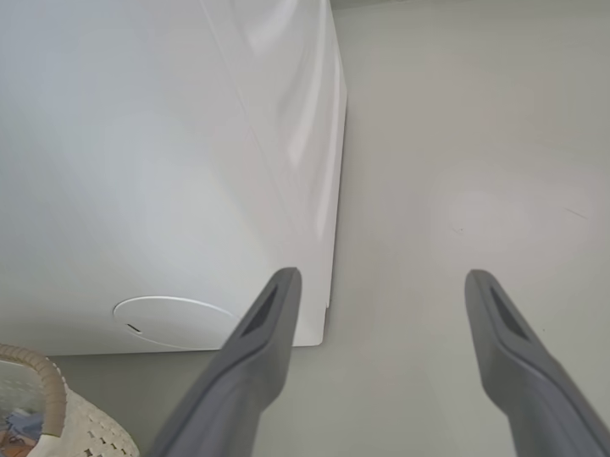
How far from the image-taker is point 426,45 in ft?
2.520

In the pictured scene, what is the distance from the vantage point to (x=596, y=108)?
1.861 ft

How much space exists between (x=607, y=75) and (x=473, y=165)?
1.000 ft

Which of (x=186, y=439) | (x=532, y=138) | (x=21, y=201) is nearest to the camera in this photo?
(x=186, y=439)

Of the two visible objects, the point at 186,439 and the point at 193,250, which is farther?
the point at 193,250

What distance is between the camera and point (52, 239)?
0.289 meters

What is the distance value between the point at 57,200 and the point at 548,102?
0.638m

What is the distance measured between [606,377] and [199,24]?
16.55 inches

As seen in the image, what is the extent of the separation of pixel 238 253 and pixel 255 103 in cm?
9.4

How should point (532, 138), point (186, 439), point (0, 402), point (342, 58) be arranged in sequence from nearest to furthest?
point (186, 439), point (0, 402), point (532, 138), point (342, 58)

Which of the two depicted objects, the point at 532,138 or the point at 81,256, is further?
the point at 532,138

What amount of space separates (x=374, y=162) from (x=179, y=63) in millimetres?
441

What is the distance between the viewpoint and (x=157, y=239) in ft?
0.905

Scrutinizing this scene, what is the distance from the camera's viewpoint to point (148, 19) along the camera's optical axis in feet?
0.548

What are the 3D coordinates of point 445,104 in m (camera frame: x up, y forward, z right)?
(0.199, 0.648, 0.221)

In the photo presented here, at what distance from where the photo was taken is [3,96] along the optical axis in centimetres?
20.2

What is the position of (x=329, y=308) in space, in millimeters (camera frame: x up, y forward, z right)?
(-88, 458, 27)

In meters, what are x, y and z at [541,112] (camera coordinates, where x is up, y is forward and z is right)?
(0.175, 0.586, 0.352)

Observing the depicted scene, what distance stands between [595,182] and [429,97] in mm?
291

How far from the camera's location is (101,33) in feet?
0.566

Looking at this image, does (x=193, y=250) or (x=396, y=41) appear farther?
(x=396, y=41)

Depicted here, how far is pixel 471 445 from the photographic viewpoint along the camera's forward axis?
337 mm

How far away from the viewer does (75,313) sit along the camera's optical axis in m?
0.375
